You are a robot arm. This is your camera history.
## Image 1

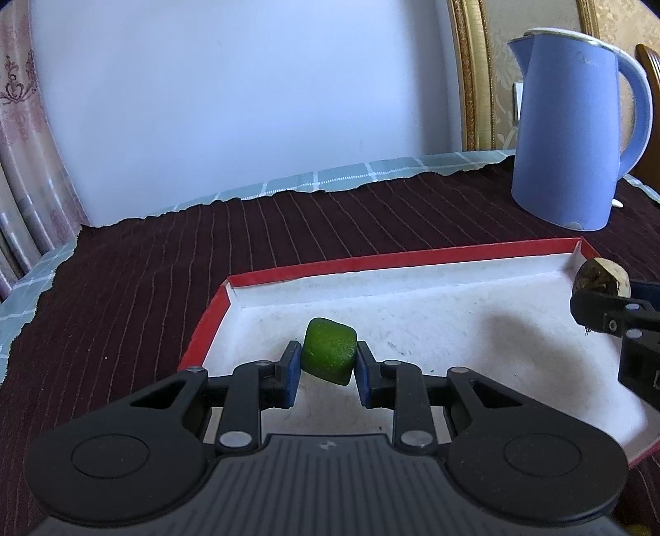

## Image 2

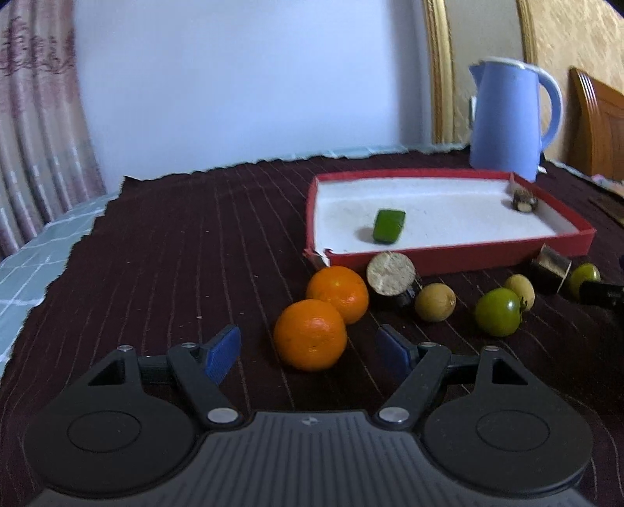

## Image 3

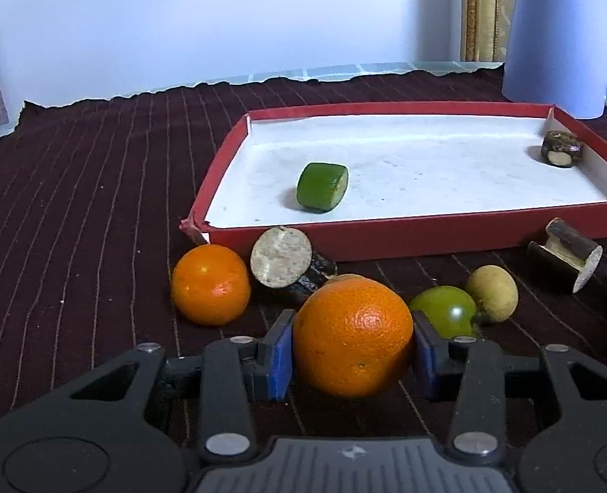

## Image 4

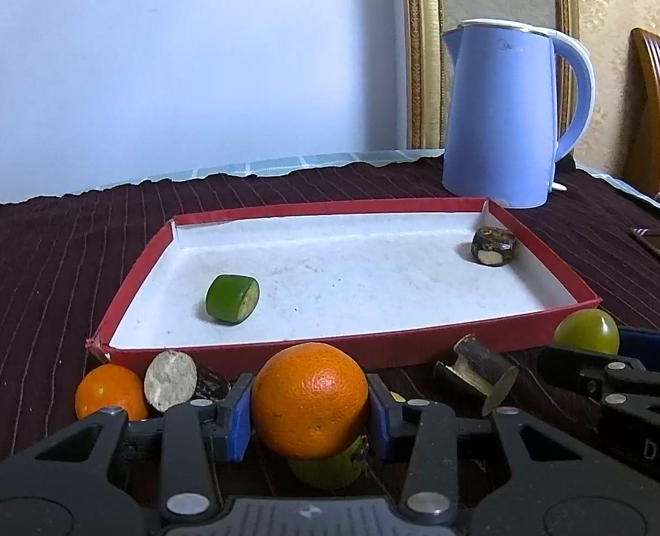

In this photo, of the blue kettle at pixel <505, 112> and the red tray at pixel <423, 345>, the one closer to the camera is the red tray.
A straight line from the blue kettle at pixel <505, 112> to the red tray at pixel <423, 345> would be 35.1cm long.
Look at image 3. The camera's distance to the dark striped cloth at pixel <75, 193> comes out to 36.4cm.
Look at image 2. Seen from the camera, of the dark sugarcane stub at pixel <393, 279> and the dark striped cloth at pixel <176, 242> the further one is the dark striped cloth.
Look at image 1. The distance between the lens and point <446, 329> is 20.8cm.
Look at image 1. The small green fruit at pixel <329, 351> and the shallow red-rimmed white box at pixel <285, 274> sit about 11.2cm from each other.
